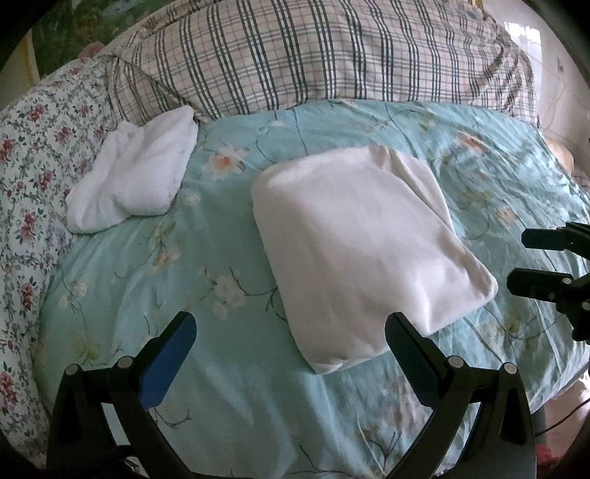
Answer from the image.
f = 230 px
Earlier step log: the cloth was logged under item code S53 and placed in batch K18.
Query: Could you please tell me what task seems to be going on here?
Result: Folding or arranging cloth
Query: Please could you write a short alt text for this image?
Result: Robot grippers around a pale cloth on a floral bedsheet.
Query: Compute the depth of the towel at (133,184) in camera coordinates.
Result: Estimated at 35.8 cm.
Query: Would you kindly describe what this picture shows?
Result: Black gripper fingers reach in over a bed with a blue-green floral sheet, where a pale cloth lies in the middle, a white folded cloth sits to the left, and a plaid fabric stretches across the back.
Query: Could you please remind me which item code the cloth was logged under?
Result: The cloth was logged under item code S53.
